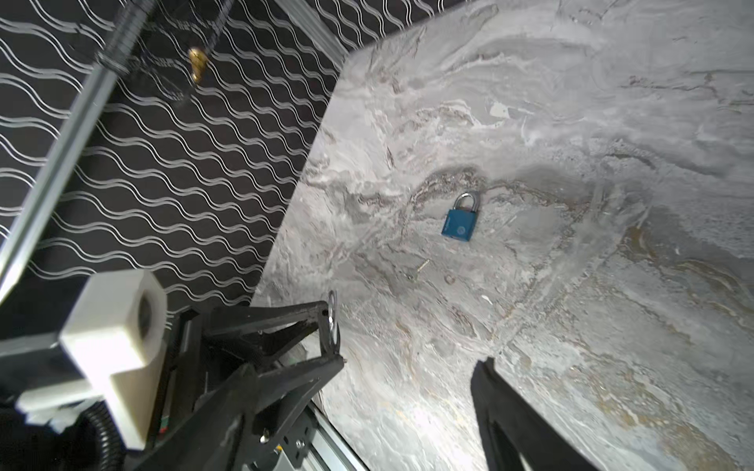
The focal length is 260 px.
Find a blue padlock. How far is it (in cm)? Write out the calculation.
Location: (462, 218)
Opposite edges: (455, 238), (470, 190)
Size in the image = sqrt((470 - 455)^2 + (238 - 190)^2) = 50 px
Physical size ≈ 6.6 cm
Distance from the camera = focal length * physical size / size in the image = 260 * 6.6 / 50 = 34.3 cm
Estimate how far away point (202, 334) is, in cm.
16.8
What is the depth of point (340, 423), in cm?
38.2
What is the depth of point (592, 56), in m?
0.314
